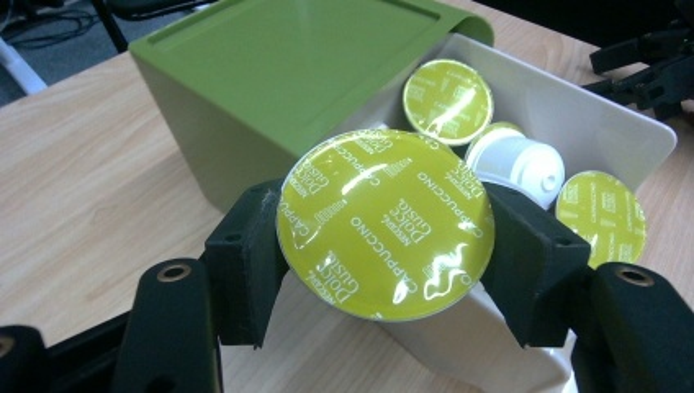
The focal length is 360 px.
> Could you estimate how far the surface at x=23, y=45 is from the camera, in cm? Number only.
148.9
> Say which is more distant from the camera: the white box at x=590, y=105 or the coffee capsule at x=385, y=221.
white box
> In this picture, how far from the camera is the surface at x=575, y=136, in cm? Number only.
19.5
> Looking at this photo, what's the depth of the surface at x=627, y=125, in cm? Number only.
17.5
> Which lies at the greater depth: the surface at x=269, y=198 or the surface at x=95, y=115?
surface at x=95, y=115
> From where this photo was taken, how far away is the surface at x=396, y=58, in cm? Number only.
17.0
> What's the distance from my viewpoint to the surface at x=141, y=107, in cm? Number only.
34.3
